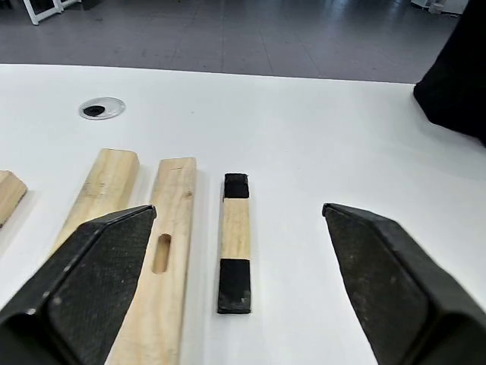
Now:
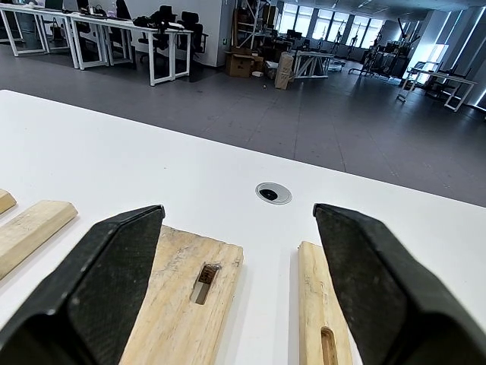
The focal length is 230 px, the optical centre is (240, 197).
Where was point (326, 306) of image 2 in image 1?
[97, 201]
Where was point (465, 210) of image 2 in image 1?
[321, 86]
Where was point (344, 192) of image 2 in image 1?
[192, 91]
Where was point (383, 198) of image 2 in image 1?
[234, 90]
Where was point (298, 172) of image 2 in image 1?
[142, 80]
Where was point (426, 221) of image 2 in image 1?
[272, 104]
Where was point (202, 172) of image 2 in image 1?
[13, 103]
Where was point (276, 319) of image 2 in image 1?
[55, 229]
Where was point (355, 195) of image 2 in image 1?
[204, 92]
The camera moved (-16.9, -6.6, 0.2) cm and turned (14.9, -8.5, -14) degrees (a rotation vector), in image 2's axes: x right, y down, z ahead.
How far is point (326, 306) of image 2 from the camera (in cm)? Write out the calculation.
In image 1: (97, 201)
Lens distortion: small
With the camera's turn undone = (97, 201) rotated by (-14.9, 8.5, 14) degrees = (134, 230)
Shift in x = 134 − 326 = -192 px
Pixels from centre = 134 − 240 = -106 px
Depth = (focal length × move right − pixels from centre × move ahead) ÷ shift = (230 × (-16.9) − (-106) × 0.2) ÷ (-192) = (-3887 − (-21.2)) ÷ (-192) = -3865.8 ÷ (-192) = 20.1 cm
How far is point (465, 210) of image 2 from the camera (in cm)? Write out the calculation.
In image 1: (321, 86)
Lens distortion: small
With the camera's turn undone = (321, 86) rotated by (-14.9, 8.5, 14) degrees = (371, 173)
Shift in x = 371 − 465 = -94 px
Pixels from centre = 371 − 240 = 131 px
Depth = (focal length × move right − pixels from centre × move ahead) ÷ shift = (230 × (-16.9) − 131 × 0.2) ÷ (-94) = (-3887 − 26.2) ÷ (-94) = -3913.2 ÷ (-94) = 41.6 cm
